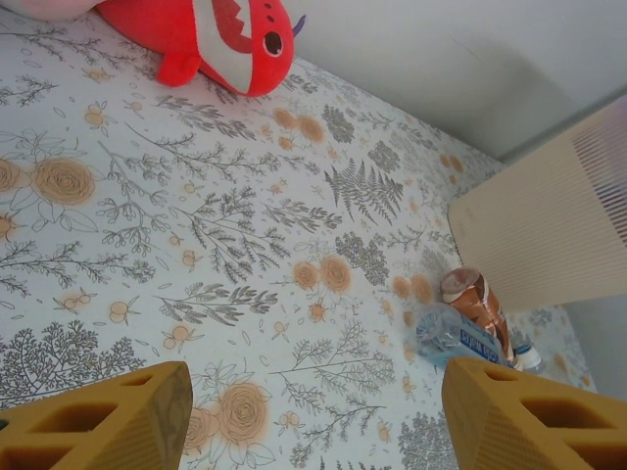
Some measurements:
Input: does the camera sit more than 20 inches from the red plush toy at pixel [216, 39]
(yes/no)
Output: No
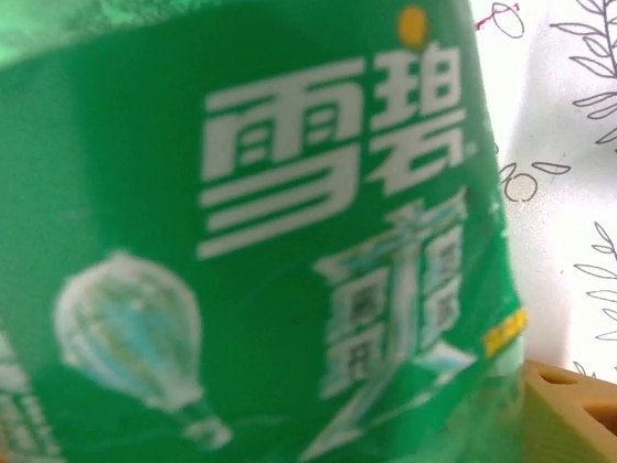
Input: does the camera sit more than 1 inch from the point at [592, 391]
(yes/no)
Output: Yes
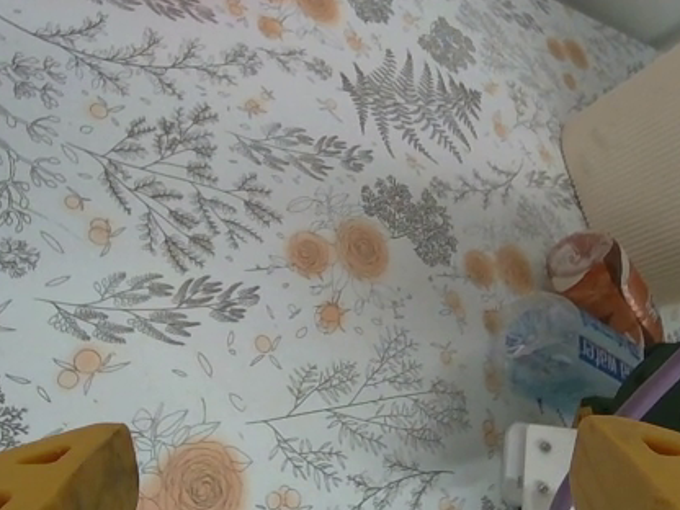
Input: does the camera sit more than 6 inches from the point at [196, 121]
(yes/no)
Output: Yes
